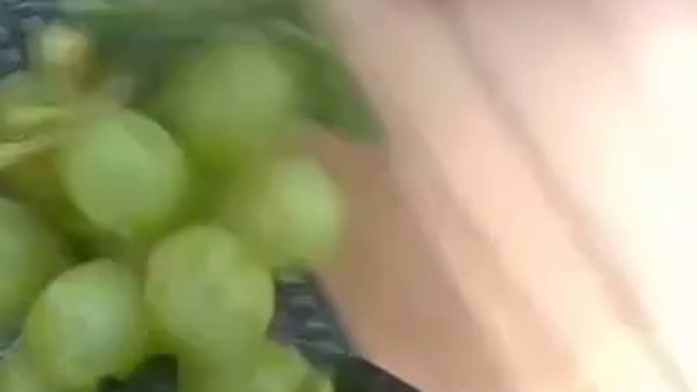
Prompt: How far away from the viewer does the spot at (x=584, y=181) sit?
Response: 15.0 cm

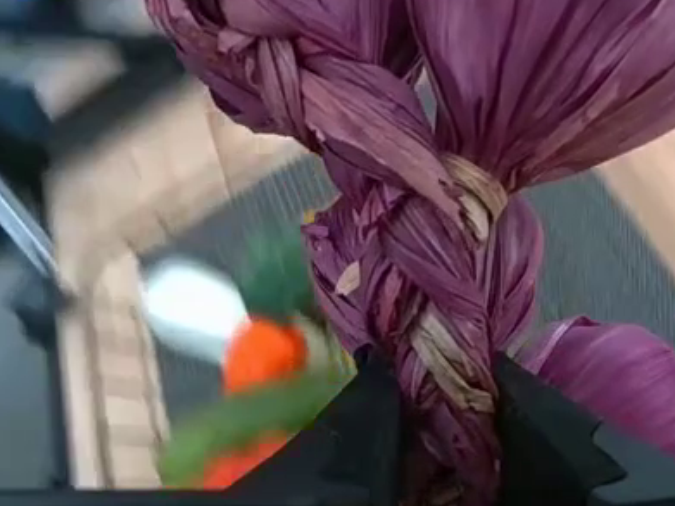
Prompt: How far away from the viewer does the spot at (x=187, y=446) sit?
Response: 23.4 cm

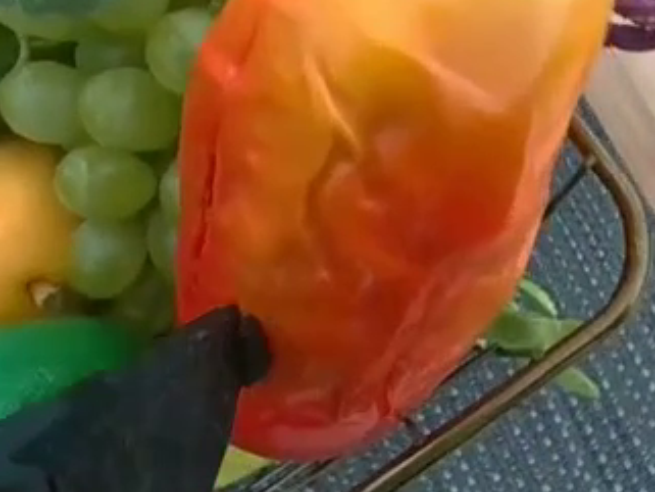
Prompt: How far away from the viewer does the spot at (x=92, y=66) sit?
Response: 14.0 cm

